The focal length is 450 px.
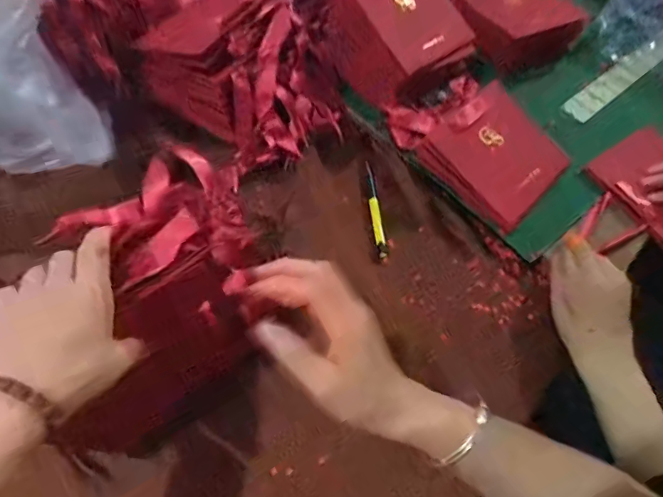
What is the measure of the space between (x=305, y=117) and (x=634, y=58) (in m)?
0.52

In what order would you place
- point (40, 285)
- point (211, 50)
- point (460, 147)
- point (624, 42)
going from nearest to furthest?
point (40, 285) < point (211, 50) < point (460, 147) < point (624, 42)

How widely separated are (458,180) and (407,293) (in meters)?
0.15

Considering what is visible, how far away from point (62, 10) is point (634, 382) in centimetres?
73.2

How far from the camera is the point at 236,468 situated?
1.297 feet

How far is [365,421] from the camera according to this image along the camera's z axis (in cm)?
27.8

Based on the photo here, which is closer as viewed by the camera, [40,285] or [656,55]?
[40,285]

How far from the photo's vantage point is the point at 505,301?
0.48 metres

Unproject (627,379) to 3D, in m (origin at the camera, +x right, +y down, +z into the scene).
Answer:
(0.281, 0.124, 0.408)

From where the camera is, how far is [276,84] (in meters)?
0.52

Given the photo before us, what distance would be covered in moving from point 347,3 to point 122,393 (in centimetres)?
48.8

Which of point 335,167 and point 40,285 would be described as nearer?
point 40,285

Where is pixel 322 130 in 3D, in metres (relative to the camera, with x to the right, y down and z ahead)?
(-0.010, -0.145, 0.552)

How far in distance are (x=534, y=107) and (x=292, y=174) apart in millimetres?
359

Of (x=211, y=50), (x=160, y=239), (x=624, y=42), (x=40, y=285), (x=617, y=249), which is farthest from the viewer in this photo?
(x=624, y=42)

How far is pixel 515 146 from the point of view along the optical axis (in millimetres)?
521

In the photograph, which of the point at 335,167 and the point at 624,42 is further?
the point at 624,42

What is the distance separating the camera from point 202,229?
36.2 cm

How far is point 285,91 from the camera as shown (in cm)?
52.8

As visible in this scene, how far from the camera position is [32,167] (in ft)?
1.39

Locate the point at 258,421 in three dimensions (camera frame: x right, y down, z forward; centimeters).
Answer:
(-6.6, 15.7, 40.9)

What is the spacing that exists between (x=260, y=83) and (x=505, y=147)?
0.29 m

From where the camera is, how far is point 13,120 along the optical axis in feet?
1.30
